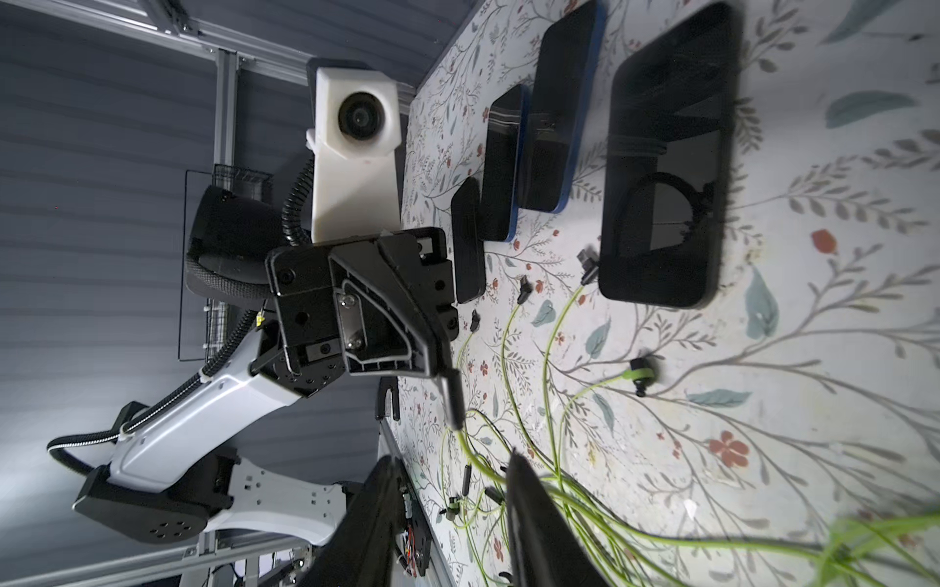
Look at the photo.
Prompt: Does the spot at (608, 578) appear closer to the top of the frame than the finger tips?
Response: No.

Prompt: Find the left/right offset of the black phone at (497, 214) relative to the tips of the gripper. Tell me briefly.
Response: Just about 43 millimetres right.

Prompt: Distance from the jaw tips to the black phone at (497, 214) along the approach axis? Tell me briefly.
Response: About 292 millimetres.

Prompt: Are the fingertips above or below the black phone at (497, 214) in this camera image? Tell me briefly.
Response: The fingertips appear below the black phone at (497, 214) in the camera image.

